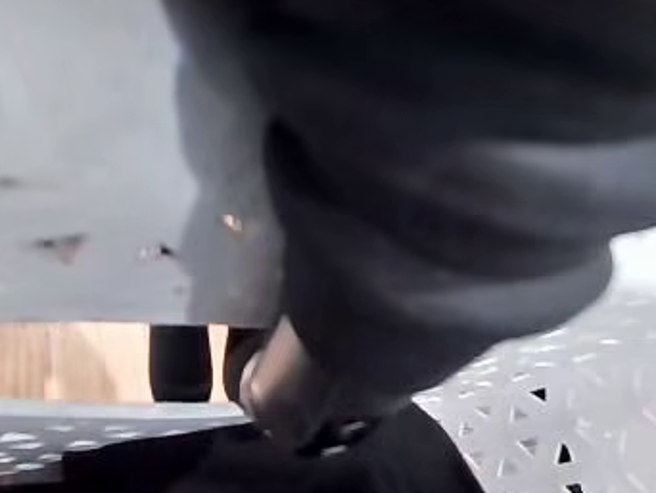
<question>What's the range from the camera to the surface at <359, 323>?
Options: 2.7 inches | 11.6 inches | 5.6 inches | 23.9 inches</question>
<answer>2.7 inches</answer>
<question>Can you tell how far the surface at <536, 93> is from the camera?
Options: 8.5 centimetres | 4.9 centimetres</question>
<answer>4.9 centimetres</answer>
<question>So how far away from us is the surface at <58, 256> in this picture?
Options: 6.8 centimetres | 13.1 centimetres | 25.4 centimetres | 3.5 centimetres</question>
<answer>6.8 centimetres</answer>
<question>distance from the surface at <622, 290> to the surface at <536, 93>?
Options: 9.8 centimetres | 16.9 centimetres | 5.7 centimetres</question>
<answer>9.8 centimetres</answer>
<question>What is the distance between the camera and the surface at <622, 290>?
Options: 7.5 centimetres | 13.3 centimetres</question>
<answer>13.3 centimetres</answer>
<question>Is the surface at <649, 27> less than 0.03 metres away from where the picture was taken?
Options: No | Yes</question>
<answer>No</answer>
